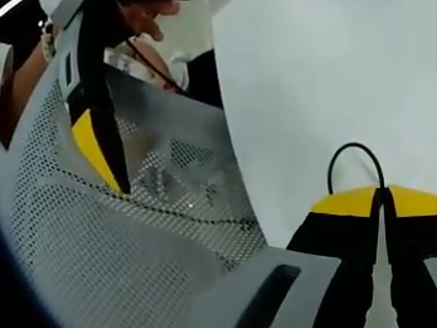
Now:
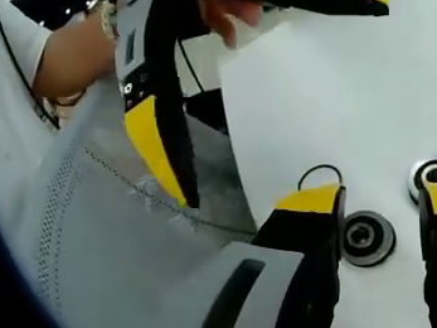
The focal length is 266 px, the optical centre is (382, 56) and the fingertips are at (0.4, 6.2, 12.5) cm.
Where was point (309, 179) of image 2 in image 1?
[339, 171]
